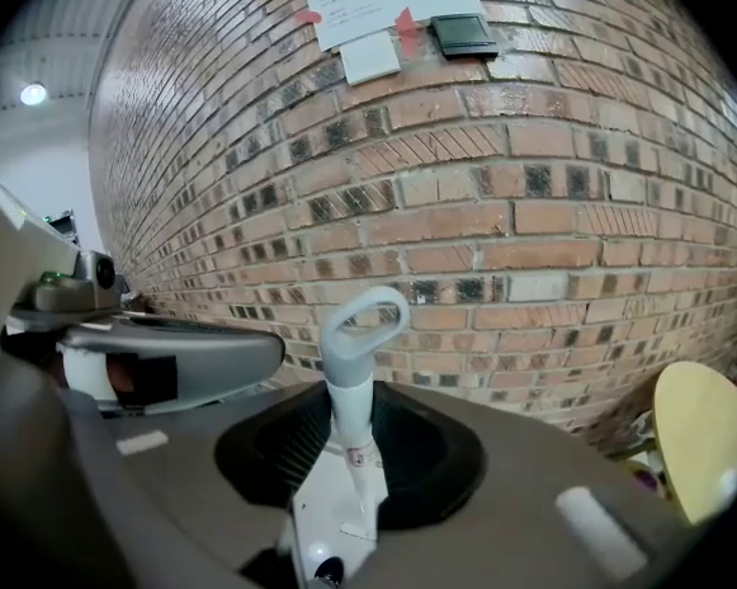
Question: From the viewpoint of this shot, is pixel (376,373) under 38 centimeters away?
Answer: no

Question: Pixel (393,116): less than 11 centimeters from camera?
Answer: no

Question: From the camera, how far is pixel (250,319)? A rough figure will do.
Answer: 57 centimeters

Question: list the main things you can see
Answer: brick wall, grey looped handle, grey machine parts, taped paper, yellow rounded object

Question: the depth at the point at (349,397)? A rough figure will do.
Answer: 9 centimeters

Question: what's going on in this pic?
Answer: A wide-angle view of a patterned brick wall with paper stuck up high, a grey looped handle standing in the middle on a dark grey surface, and a yellow rounded object off to the right.

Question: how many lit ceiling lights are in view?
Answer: There is one lit ceiling light.

